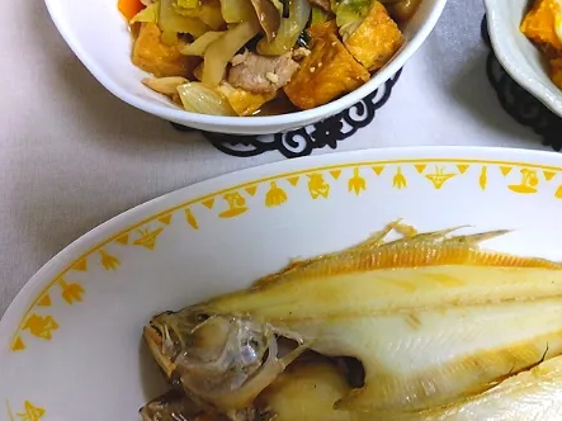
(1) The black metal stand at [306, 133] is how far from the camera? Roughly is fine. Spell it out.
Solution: Forty centimetres.
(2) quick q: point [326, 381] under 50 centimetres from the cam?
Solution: Yes.
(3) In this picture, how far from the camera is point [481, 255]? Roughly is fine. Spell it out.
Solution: Thirty-seven centimetres.
